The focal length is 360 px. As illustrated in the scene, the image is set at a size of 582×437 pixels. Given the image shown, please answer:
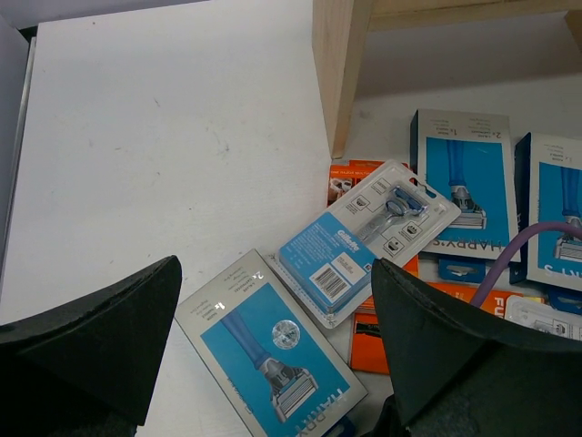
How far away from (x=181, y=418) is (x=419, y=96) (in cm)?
49.7

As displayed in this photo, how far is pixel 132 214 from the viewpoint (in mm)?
454

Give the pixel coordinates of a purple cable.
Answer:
(518, 246)

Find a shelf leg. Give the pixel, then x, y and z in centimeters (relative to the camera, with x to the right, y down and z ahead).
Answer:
(341, 73), at (4.9, -14.0, 33.3)

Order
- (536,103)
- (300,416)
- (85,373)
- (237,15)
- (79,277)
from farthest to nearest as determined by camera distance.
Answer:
(237,15), (536,103), (79,277), (300,416), (85,373)

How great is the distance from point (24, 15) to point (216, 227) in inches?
19.23

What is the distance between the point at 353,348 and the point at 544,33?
537 millimetres

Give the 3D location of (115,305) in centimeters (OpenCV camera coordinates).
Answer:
(-4.6, 2.2, 9.4)

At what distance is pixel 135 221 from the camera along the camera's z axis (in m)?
0.45

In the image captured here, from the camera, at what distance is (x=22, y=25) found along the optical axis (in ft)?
1.90

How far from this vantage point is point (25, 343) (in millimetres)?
63

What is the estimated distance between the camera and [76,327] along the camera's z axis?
0.256 ft

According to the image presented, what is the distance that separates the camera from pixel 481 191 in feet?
1.34

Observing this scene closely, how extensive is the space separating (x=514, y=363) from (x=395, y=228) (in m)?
0.34

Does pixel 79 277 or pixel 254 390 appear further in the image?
pixel 79 277

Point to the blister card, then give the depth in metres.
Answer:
[359, 241], 0.364 metres

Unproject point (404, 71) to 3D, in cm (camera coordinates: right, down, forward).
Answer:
(16.5, -21.7, 51.1)

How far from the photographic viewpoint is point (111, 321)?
0.302ft

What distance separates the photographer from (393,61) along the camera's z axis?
0.52 m

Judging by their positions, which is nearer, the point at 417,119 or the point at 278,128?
the point at 417,119
